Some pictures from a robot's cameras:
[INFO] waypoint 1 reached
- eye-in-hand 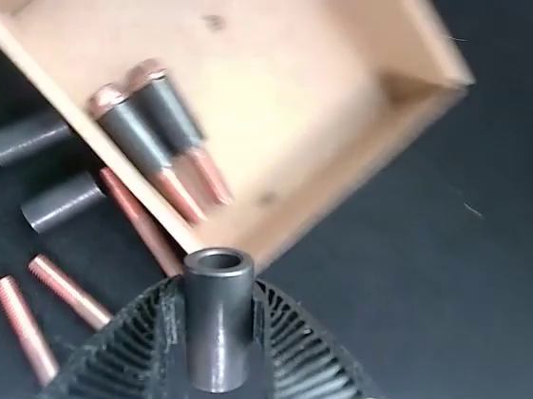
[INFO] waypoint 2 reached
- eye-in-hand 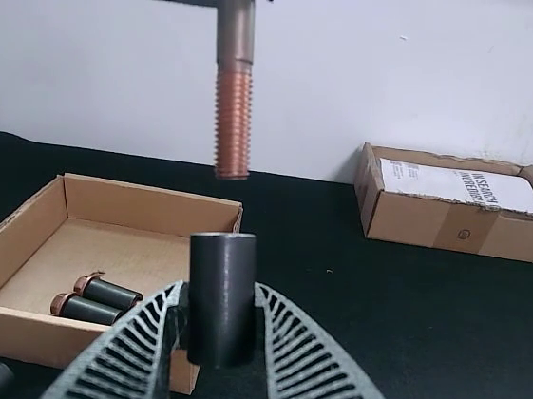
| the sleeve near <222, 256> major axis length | 37 millimetres |
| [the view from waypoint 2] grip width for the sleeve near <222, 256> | 19 millimetres |
